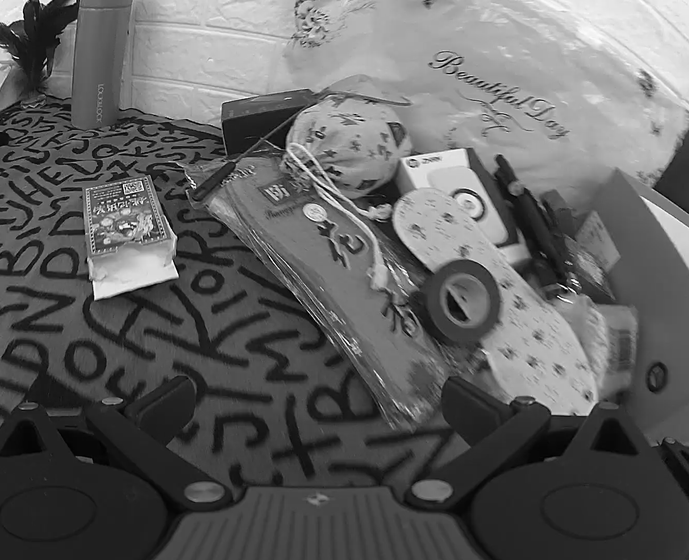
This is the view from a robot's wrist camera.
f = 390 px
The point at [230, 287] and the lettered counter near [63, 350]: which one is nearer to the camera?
The lettered counter near [63, 350] is nearer.
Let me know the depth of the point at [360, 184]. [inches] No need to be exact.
11 in.
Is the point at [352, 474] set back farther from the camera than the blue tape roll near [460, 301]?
No
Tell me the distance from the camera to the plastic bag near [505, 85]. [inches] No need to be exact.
The plastic bag near [505, 85] sits about 14 in away.
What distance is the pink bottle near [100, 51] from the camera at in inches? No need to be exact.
Its depth is about 12 in.
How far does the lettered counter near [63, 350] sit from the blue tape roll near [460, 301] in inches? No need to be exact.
I get 10 in.
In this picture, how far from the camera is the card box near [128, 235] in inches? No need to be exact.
About 9 in from the camera.
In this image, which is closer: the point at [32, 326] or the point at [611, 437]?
Pretty sure it's the point at [611, 437].
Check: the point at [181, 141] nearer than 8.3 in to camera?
No
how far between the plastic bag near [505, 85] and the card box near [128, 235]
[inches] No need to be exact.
It's about 15 in.
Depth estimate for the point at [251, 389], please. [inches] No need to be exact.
About 8 in from the camera.
